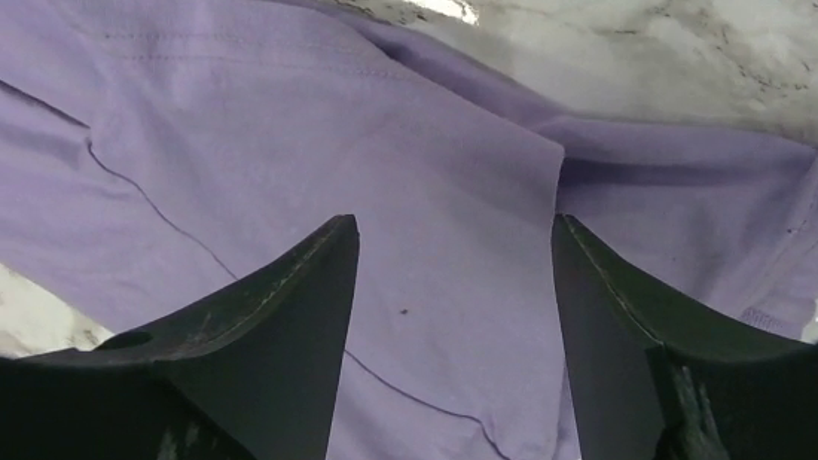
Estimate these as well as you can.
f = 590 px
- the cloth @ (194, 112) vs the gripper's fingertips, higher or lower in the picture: higher
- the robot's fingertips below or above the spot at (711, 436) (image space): above
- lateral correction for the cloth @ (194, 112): left
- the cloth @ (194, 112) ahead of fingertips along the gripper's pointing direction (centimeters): 5.3
